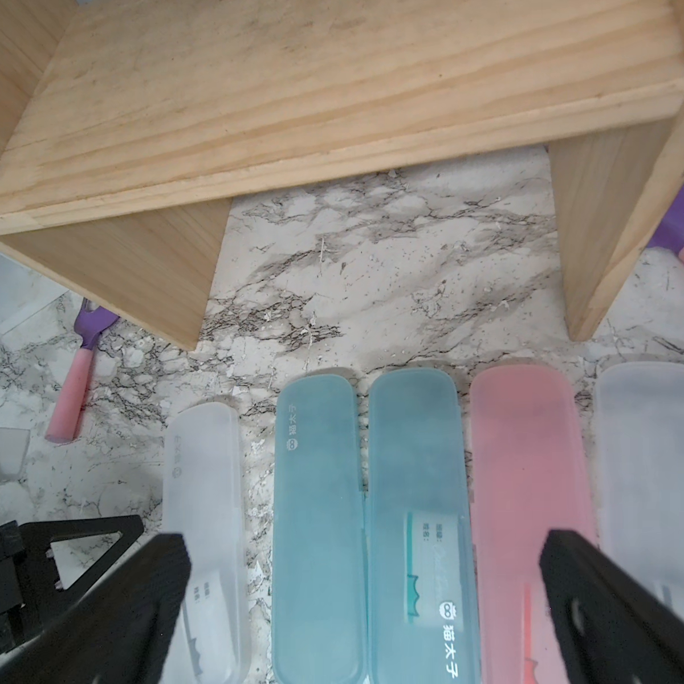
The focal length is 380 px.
<question>Say whether the teal pencil case at [318, 578] is less than 30 cm from the pincer tips. Write 1 for yes and 0 for no.</question>
<answer>1</answer>
<question>Compute the lateral displacement of the pink case at [530, 485] from the center of the fingertips.</question>
<answer>12.6 cm to the right</answer>
<question>Is the pink case at [530, 485] beyond where the jaws end up after a 30 cm advance along their pointing direction? Write 1 for yes and 0 for no.</question>
<answer>0</answer>
